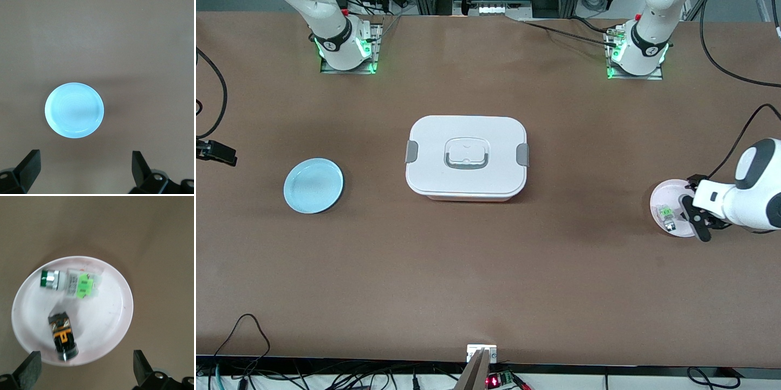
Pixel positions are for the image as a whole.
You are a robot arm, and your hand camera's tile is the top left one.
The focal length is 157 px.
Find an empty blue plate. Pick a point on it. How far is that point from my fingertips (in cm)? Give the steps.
Where the fingertips would meet: pixel (87, 154), depth: about 16.4 cm
Empty blue plate: pixel (75, 110), depth: about 50.9 cm
Ahead = object depth - fingertip depth = 50.9 - 16.4 = 34.5 cm
Right of the fingertips: about -6.4 cm
Down from the fingertips: about -1.8 cm
Distance = sqrt(ahead^2 + right^2 + down^2) = sqrt(34.5^2 + (-6.4)^2 + (-1.8)^2) = 35.1 cm
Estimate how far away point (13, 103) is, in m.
0.488
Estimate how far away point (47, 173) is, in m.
0.557
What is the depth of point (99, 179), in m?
0.585
